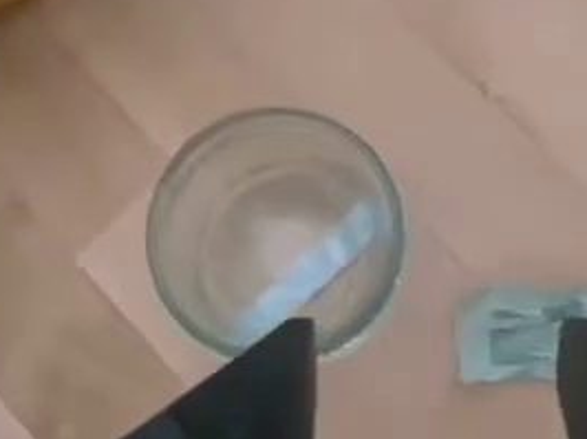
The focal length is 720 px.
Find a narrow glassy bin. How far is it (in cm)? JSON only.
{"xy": [274, 237], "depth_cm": 22.2}
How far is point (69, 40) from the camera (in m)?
0.26
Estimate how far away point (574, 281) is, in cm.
23.9
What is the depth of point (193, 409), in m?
0.07
